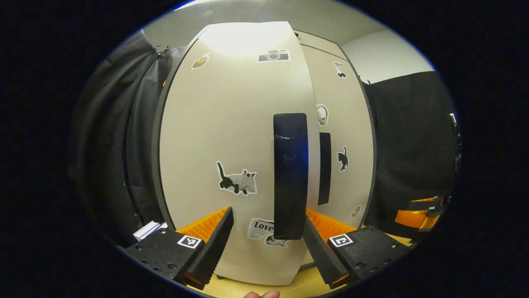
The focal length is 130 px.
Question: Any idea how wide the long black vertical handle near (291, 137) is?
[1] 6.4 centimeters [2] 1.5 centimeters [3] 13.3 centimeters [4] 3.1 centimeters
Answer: [4]

